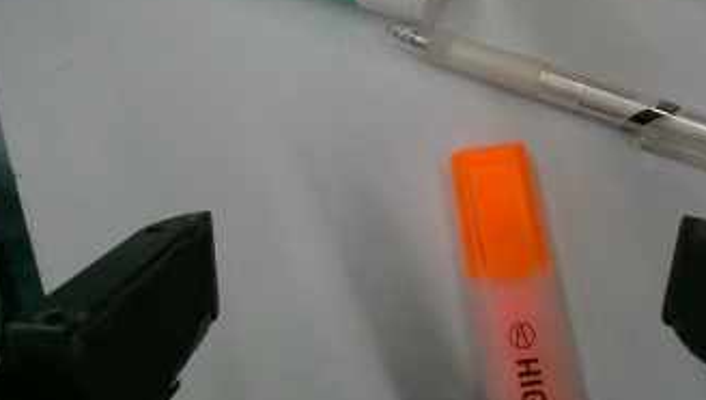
- Estimate how far from the lens the orange highlighter near column 515, row 289 is. Give it in centimetres. Leave out the unit.
= 13
- Has the spot at column 235, row 29 got more than 27 cm of space between it and the camera?
= no
- Need depth of the spot at column 476, row 323 from the camera. Give it in centimetres. Leave out the unit.
= 14
- The spot at column 375, row 239: less than 8.8 cm from camera?
= no
